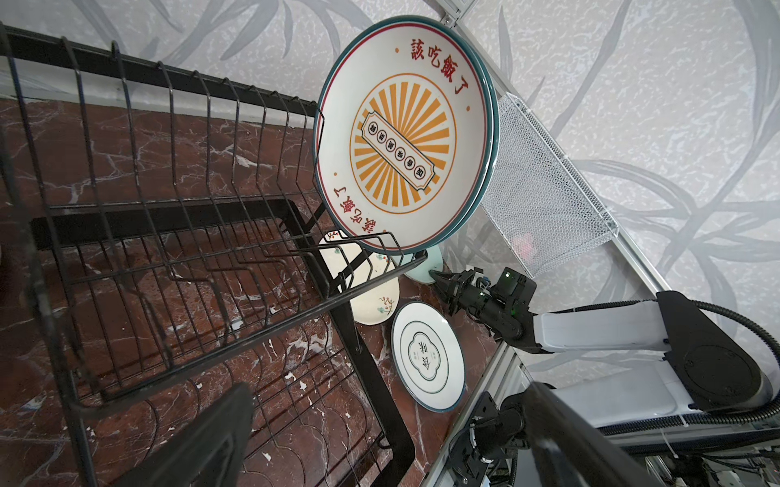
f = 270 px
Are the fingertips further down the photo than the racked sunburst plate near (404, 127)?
yes
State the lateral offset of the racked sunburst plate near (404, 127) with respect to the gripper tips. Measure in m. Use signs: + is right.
0.016
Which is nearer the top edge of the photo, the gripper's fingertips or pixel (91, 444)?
the gripper's fingertips
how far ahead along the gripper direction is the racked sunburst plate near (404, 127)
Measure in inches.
8.9
